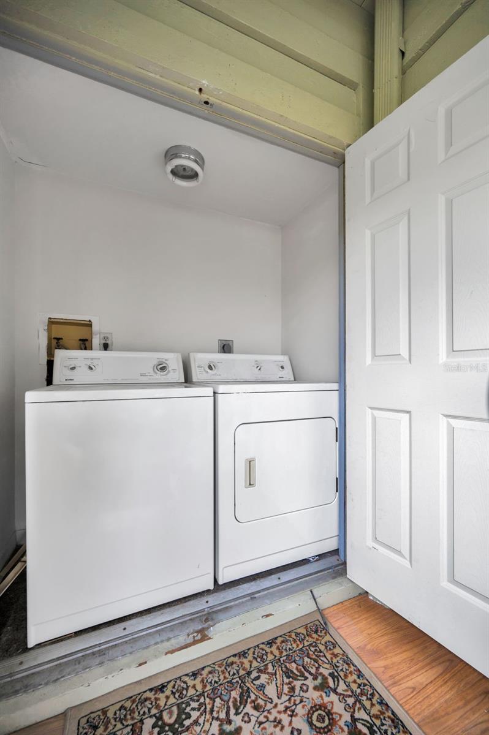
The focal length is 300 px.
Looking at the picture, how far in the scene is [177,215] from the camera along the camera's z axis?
2.10 m

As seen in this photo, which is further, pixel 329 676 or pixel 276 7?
pixel 276 7

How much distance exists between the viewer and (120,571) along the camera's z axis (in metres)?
1.13

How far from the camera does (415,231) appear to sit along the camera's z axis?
1.12m

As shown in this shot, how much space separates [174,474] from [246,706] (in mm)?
737

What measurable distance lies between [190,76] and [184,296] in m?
1.18

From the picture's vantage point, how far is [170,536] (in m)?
1.21

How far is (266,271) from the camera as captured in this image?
2.39m

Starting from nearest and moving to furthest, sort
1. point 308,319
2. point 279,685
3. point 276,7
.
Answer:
point 279,685, point 276,7, point 308,319

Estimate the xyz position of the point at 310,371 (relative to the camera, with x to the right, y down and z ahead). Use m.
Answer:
(0.45, 0.03, 2.05)

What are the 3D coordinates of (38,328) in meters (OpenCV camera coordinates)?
(-1.19, -0.22, 1.73)

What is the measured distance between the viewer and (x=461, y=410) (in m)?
0.98

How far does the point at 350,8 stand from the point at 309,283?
1.29 m

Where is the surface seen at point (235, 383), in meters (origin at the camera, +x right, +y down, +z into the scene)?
(-0.05, 0.09, 1.58)

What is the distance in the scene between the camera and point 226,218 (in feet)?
7.39

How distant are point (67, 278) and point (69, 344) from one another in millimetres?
398

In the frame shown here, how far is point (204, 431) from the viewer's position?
129 centimetres

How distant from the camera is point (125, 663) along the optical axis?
102cm

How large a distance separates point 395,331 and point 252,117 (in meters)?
1.06

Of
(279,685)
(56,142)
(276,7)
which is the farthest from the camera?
(56,142)

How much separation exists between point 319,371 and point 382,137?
1.22 m

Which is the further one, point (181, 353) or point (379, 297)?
point (181, 353)

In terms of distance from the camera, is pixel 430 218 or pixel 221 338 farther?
pixel 221 338
